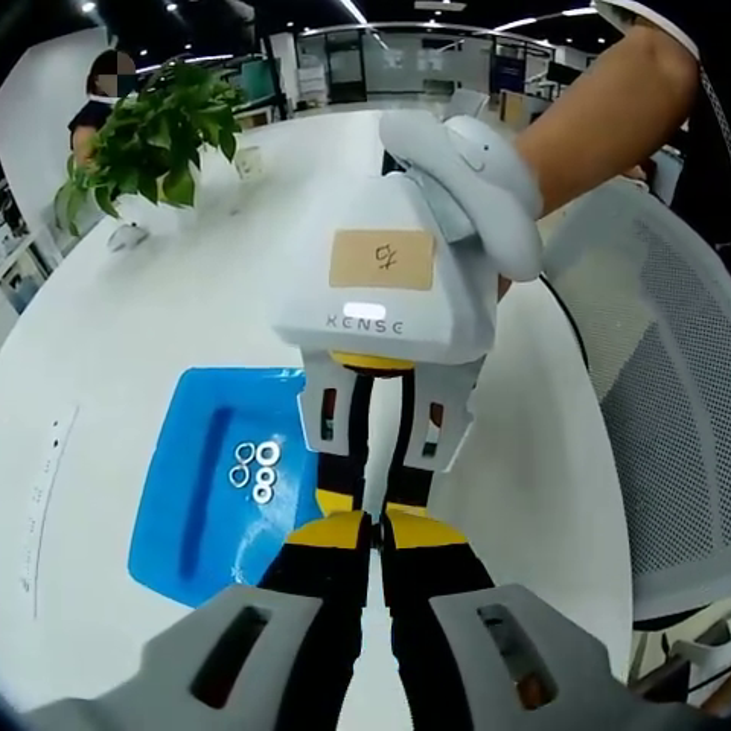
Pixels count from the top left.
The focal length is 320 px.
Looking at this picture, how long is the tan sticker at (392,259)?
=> 2.5 cm
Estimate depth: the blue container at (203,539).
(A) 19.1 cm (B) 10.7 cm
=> (A) 19.1 cm
